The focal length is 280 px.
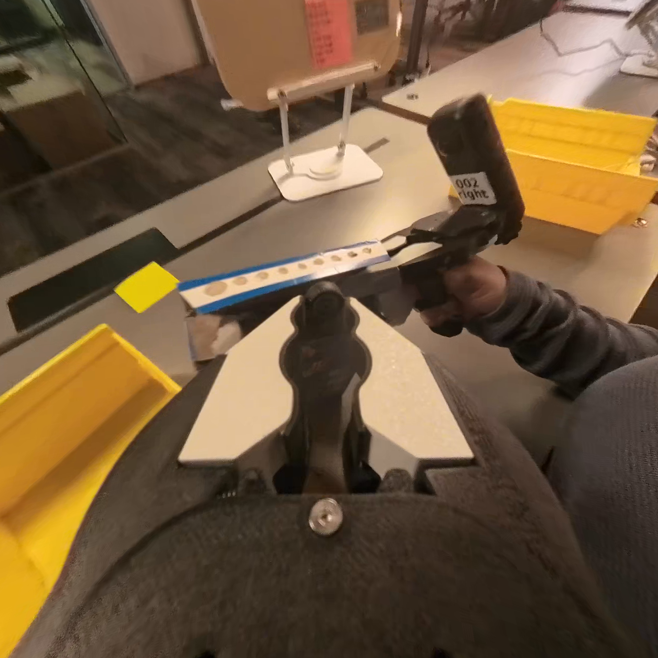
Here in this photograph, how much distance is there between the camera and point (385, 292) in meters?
0.217

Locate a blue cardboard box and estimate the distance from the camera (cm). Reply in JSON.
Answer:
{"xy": [281, 274], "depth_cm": 16.3}

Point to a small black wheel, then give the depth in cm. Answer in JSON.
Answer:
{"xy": [324, 299], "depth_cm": 13.7}

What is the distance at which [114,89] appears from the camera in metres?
2.951

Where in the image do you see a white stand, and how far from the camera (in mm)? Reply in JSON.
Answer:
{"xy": [324, 174], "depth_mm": 596}

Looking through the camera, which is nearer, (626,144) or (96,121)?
(626,144)

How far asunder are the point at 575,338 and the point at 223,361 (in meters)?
0.309

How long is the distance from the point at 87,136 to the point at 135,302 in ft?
8.539

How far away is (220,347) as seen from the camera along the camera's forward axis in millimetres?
178

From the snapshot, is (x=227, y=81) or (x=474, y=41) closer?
(x=227, y=81)

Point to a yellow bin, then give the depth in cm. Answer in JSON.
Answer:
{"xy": [71, 391], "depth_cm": 28.9}

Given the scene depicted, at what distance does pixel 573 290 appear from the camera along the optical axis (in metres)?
0.415

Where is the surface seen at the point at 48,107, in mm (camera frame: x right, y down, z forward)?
(-1868, -1475, 1838)

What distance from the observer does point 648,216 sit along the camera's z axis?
1.619ft

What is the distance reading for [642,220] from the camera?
48.9cm

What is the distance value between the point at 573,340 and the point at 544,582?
28.7 cm

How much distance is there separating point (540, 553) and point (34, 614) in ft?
1.261

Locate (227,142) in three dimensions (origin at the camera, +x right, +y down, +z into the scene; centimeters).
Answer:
(-79.6, -146.3, 216.9)

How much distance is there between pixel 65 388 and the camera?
0.282m

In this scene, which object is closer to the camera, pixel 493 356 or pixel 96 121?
pixel 493 356

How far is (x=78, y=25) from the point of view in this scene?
134.07 inches
